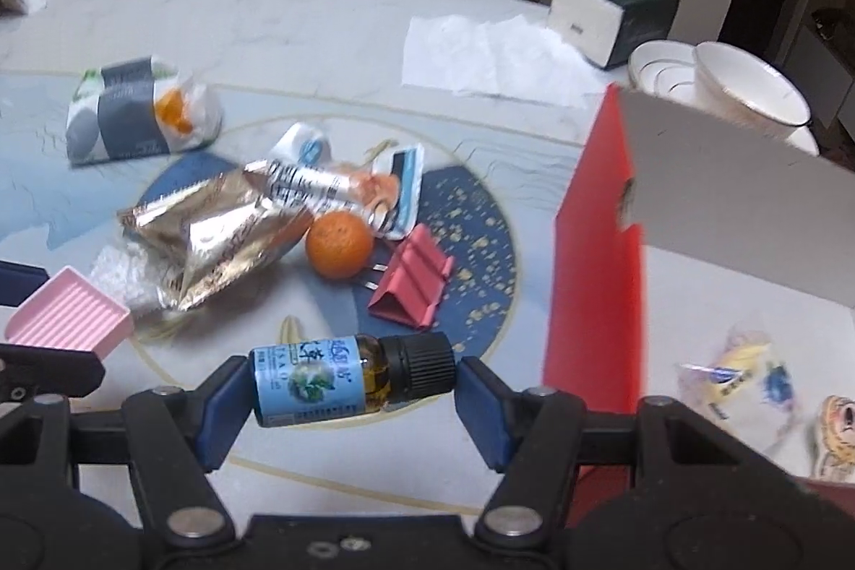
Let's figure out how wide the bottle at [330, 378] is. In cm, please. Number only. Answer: 2.1
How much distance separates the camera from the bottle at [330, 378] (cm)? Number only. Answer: 13.7
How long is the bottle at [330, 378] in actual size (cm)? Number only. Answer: 5.3
